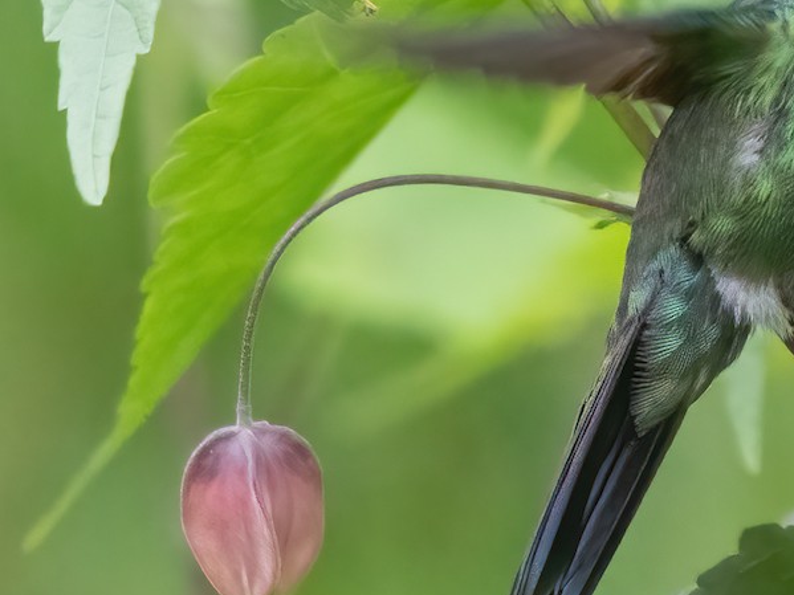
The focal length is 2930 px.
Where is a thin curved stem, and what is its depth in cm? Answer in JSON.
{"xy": [361, 190], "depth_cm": 26.7}
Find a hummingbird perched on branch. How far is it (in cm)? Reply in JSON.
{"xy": [773, 130], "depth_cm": 30.1}
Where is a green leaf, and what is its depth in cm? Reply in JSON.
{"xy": [288, 149], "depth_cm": 27.3}
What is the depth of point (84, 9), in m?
0.231
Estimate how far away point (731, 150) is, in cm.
30.0
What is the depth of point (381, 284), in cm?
44.0
